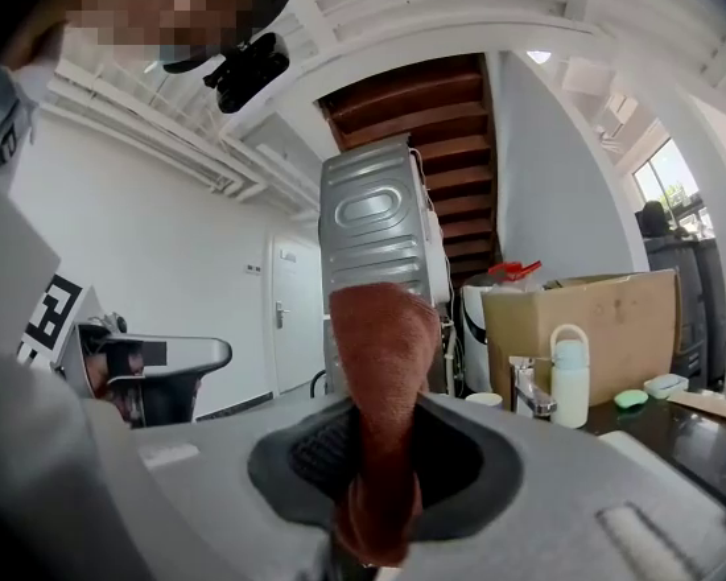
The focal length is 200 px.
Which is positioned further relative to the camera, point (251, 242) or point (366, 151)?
point (251, 242)

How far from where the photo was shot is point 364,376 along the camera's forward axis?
8.6 cm

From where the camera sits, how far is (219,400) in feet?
5.177

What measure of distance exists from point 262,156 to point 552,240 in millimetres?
2412

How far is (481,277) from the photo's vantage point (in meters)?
1.261

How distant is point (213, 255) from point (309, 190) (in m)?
1.272

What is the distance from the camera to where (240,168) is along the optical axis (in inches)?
62.49

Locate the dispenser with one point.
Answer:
(569,378)

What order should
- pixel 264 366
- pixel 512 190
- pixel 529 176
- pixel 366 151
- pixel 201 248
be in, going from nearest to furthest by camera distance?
pixel 366 151 < pixel 529 176 < pixel 512 190 < pixel 201 248 < pixel 264 366

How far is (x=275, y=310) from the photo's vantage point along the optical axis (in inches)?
95.69

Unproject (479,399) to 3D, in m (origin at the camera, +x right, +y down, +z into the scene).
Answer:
(0.233, 0.224, 0.334)

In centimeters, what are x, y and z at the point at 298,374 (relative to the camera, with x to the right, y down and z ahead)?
(-89.7, 114.7, 259.6)

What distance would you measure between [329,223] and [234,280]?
64.02 inches

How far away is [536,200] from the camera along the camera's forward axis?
1.020 m

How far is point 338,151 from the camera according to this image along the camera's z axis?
65.01 inches

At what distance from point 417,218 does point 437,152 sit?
1.144 meters

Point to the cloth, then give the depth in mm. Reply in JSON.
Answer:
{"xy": [380, 357], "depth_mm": 86}

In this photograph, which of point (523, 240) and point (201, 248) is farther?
point (201, 248)

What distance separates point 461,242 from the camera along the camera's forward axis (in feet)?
7.098
